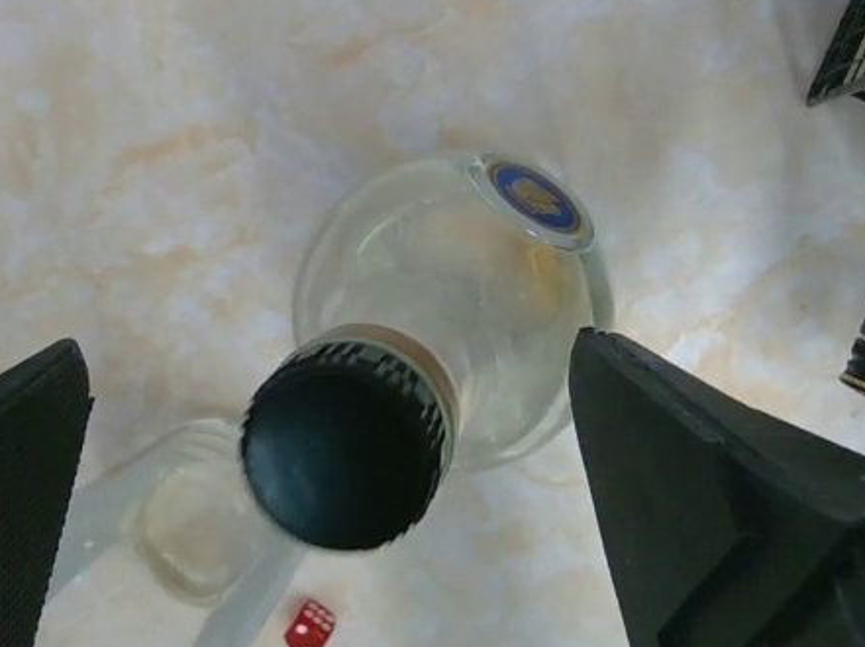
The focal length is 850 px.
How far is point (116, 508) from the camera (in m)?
0.39
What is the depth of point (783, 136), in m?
0.33
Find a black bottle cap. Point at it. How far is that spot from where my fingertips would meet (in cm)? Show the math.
Where the fingertips would meet: at (339, 355), depth: about 14.9 cm
Black bottle cap: at (346, 422), depth: about 11.4 cm
Ahead = object depth - fingertip depth = 11.4 - 14.9 = -3.5 cm
Right of the fingertips: about 0.1 cm
Down from the fingertips: about 0.4 cm
Straight-line distance = sqrt(ahead^2 + right^2 + down^2) = sqrt((-3.5)^2 + 0.1^2 + 0.4^2) = 3.5 cm
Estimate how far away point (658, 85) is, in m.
0.34
